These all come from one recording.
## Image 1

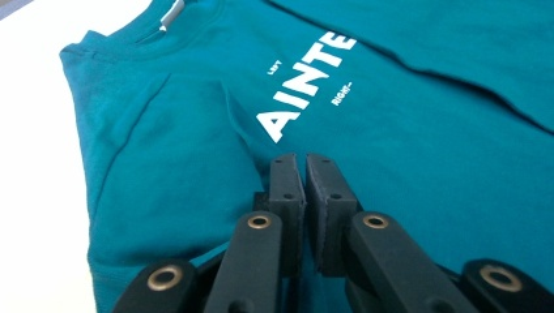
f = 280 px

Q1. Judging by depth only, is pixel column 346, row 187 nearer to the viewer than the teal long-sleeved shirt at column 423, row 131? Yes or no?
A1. Yes

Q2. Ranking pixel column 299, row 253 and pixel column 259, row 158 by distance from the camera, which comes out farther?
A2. Pixel column 259, row 158

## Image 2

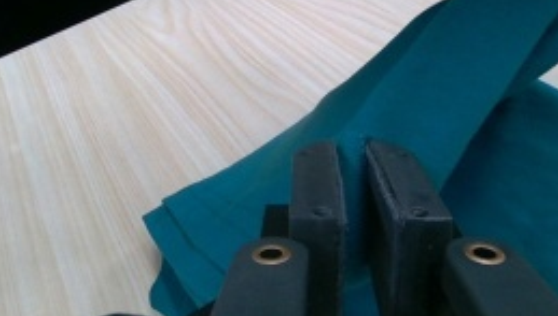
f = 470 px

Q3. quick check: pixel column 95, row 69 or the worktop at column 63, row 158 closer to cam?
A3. The worktop at column 63, row 158

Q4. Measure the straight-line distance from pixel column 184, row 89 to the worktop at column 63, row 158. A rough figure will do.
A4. Around 3in

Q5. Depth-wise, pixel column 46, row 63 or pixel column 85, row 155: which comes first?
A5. Pixel column 85, row 155

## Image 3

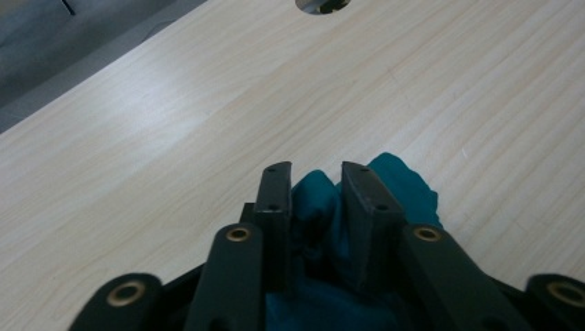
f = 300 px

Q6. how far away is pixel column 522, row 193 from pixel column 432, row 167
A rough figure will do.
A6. Around 2in

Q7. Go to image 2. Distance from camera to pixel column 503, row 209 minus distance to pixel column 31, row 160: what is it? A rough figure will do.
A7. Around -4in

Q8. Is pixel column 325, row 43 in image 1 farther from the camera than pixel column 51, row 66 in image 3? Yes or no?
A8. No

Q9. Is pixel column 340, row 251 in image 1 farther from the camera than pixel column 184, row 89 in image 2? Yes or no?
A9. No

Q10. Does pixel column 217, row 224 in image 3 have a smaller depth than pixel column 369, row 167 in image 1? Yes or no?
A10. No

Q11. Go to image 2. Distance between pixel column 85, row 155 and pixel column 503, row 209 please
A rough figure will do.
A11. Around 10in

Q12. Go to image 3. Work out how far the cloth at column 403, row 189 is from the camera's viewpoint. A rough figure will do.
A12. Around 6in

